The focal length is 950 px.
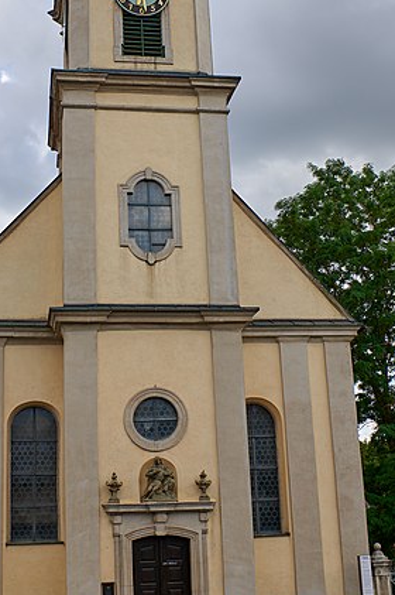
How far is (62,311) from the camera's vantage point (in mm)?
21857

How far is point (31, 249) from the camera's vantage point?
24.4m

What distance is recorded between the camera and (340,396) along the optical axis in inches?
984

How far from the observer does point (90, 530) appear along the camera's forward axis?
2122 centimetres

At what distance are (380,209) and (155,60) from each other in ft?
33.3

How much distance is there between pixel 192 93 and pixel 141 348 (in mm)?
6976

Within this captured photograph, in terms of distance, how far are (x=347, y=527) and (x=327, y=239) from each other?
35.4 ft

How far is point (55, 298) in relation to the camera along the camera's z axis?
24.1 m

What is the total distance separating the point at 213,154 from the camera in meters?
24.4

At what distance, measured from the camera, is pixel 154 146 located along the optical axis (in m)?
24.2

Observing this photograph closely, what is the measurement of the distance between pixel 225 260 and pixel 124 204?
286cm

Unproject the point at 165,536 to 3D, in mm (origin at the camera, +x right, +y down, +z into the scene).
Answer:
(-726, 5344, 21797)

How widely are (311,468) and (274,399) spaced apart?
75.8 inches

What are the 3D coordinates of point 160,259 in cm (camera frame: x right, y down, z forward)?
(-92, -94, 2334)

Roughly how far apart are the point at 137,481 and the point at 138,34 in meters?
11.6

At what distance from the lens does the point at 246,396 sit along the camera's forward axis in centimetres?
2454

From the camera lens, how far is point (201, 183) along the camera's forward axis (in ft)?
79.4

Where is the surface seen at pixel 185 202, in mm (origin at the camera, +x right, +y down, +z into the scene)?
(-304, -2400, 23977)
